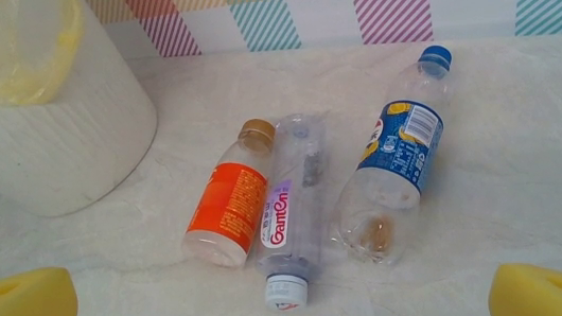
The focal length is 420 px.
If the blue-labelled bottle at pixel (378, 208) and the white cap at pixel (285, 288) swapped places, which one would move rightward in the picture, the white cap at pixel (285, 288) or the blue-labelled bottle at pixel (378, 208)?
the white cap
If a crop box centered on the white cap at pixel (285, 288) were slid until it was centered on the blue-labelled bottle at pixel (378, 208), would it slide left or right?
right
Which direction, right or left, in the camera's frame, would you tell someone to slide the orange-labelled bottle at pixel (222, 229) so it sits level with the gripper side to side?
right
